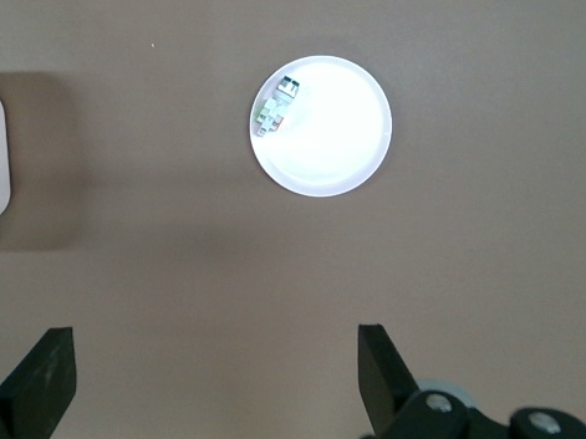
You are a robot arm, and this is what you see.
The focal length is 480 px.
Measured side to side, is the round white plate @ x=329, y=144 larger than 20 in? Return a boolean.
False
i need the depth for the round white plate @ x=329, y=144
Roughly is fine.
About 64 cm from the camera.
